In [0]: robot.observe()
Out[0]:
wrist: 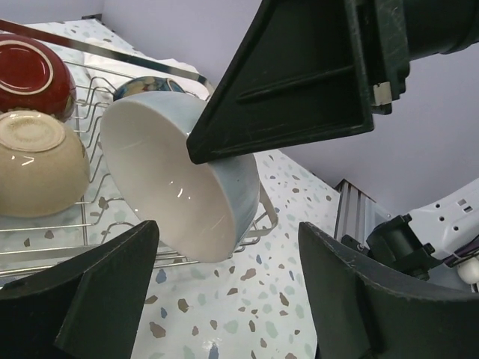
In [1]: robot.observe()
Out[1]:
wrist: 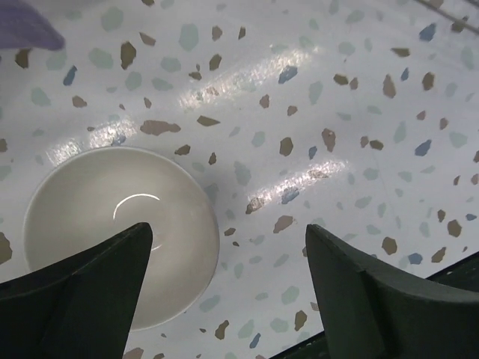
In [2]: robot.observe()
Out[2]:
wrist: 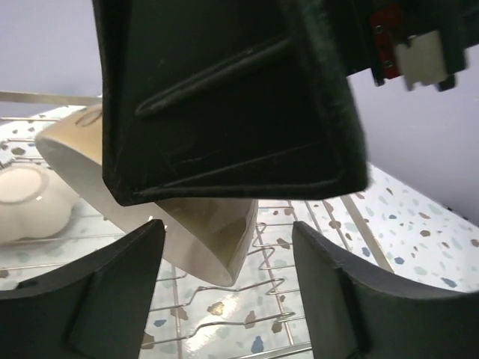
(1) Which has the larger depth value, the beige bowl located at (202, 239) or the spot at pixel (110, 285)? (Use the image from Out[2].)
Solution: the beige bowl located at (202, 239)
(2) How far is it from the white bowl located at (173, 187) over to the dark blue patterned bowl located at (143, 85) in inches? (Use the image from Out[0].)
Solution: ~9.3 in
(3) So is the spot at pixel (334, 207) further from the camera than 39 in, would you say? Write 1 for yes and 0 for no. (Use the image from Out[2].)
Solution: 0
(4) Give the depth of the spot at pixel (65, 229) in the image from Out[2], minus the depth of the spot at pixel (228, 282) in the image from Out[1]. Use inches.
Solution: 3.4 in
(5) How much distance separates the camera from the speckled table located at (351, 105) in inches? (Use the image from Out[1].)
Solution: ~10.1 in
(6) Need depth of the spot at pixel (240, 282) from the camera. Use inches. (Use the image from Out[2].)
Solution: ~13.6 in
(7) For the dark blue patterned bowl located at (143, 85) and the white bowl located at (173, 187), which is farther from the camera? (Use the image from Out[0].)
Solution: the dark blue patterned bowl
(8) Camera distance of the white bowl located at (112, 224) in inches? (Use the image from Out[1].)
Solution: ~9.4 in
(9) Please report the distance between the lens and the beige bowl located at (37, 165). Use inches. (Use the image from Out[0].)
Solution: ~10.6 in
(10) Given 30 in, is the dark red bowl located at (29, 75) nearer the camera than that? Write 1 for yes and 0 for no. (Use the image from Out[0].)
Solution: 1
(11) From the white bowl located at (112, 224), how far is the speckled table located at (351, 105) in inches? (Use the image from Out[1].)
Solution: ~9.0 in
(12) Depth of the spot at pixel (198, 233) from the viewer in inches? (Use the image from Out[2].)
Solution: ~4.4 in
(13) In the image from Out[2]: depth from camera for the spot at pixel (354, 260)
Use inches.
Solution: ~3.7 in
